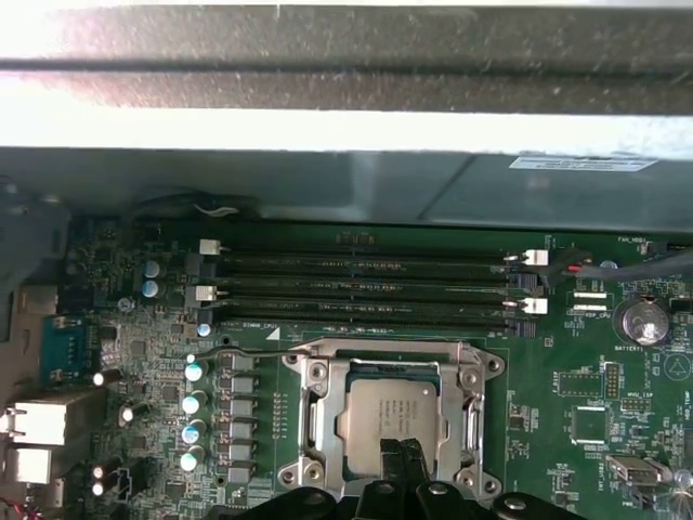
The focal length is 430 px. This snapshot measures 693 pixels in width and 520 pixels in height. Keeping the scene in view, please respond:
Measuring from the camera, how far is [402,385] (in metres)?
0.191

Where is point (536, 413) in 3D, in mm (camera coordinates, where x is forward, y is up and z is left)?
(197, -69, -87)

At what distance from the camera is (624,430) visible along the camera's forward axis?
0.196m

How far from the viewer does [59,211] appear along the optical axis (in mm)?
165

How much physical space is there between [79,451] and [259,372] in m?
0.089

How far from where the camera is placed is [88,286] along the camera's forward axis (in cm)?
20.5

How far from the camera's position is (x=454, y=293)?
0.650 ft

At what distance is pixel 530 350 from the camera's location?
198 mm

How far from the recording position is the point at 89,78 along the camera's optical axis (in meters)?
0.056

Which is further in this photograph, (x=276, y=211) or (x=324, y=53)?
(x=276, y=211)

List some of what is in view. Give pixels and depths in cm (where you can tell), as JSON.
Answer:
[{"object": "thin wire lever", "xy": [255, 353]}, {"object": "green circuit board", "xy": [585, 368], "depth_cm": 19.7}, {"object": "cpu cover", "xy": [324, 425], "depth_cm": 19.3}, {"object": "round coin battery", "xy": [638, 321], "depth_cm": 19.2}]

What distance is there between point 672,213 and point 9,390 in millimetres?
271

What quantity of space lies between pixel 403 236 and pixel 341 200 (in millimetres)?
51

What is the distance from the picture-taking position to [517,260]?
19.0 centimetres

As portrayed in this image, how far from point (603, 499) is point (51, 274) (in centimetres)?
27.1

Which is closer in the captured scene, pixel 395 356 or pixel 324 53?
pixel 324 53

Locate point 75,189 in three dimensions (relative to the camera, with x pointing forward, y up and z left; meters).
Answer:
(0.149, 0.026, 0.095)
